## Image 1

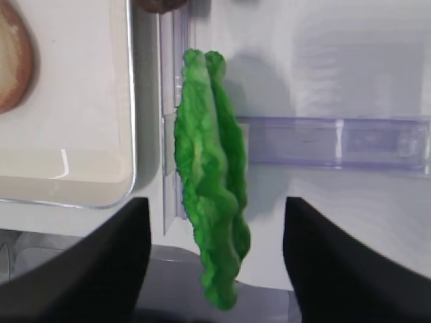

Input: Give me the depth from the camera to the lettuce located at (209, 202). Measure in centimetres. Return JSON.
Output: {"answer_cm": 11.0}
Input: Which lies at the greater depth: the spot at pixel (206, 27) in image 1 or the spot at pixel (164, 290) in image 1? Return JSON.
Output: {"answer": "spot at pixel (164, 290) in image 1"}
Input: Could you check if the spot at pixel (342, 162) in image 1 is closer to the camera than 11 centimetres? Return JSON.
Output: {"answer": false}
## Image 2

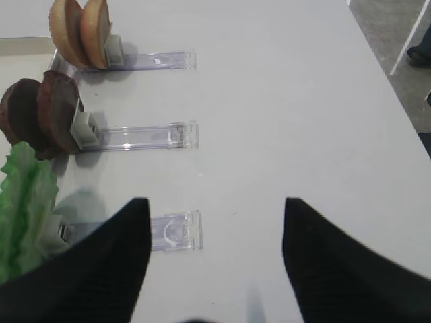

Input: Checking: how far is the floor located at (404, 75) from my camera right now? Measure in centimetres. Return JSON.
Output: {"answer_cm": 158.1}
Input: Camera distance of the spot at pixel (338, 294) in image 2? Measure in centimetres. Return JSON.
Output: {"answer_cm": 7.6}
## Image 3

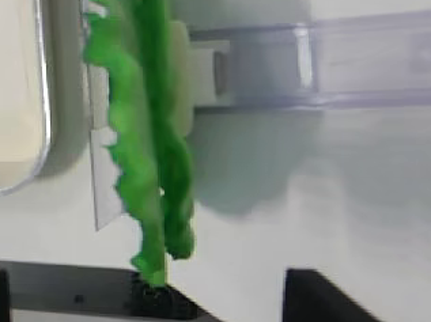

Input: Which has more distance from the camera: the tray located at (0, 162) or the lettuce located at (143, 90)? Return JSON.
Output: {"answer": "tray"}
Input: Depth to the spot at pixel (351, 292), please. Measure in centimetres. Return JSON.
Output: {"answer_cm": 27.6}
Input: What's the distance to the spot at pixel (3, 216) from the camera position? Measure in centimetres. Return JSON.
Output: {"answer_cm": 31.0}
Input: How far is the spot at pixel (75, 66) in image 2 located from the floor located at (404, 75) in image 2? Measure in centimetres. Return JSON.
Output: {"answer_cm": 157.1}
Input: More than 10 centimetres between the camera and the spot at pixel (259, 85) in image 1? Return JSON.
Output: {"answer": true}
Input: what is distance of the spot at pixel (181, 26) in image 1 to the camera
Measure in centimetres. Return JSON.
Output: {"answer_cm": 21.9}
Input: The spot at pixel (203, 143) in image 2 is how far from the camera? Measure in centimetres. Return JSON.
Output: {"answer_cm": 40.5}
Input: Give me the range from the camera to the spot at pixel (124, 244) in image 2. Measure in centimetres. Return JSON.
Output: {"answer_cm": 9.5}
